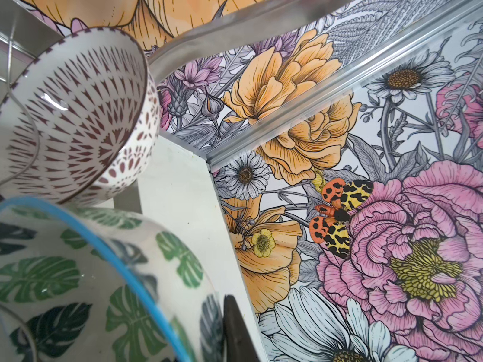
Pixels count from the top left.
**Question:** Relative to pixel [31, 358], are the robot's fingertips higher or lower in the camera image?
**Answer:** higher

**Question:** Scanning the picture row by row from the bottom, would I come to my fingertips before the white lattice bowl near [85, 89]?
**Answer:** yes

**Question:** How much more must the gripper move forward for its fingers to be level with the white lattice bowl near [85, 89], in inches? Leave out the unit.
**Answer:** 4.4

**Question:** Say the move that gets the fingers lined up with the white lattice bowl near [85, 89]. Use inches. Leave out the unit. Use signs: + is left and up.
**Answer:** [3.9, 3.3]

